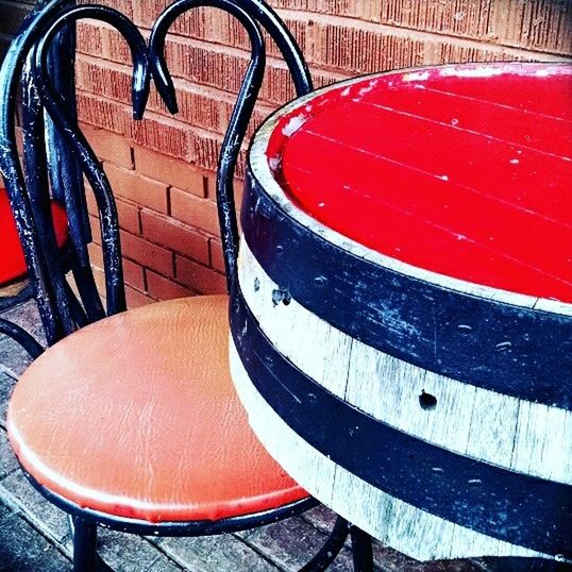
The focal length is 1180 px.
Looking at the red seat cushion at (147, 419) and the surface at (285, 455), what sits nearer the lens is the surface at (285, 455).
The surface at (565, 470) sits 0.97 m from the camera.
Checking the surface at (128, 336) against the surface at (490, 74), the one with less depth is the surface at (490, 74).
